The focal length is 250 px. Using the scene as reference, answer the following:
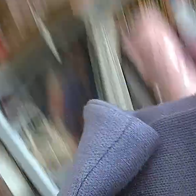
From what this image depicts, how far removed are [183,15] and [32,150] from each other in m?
0.432

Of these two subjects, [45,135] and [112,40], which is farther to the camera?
[45,135]

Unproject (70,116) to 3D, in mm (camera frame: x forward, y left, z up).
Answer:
(537, 59, -41)

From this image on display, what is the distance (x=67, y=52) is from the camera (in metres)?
0.483

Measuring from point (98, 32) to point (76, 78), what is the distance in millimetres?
139

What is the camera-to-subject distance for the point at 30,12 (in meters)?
0.451

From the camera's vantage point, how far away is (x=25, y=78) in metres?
0.535

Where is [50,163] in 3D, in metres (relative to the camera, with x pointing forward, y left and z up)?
(0.549, 0.109, -0.148)

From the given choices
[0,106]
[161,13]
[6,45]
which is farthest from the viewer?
[0,106]

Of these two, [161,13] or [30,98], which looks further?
[30,98]

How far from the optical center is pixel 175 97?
37.5 centimetres

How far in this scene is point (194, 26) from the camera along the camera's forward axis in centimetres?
35.3

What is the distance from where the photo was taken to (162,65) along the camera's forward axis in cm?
36.9

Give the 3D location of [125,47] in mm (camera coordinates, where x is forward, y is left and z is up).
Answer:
(389, -43, 81)

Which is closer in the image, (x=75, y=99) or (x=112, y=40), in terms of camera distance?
(x=112, y=40)

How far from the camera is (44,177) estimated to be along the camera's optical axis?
0.560 m

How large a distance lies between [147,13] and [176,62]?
8.5 centimetres

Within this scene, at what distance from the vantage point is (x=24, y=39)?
19.02 inches

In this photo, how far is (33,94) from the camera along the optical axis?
1.786 feet

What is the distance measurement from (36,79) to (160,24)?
11.41 inches

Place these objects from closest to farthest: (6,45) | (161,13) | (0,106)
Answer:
1. (161,13)
2. (6,45)
3. (0,106)

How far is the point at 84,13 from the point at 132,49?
0.327 feet

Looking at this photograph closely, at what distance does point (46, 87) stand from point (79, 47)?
12.1cm
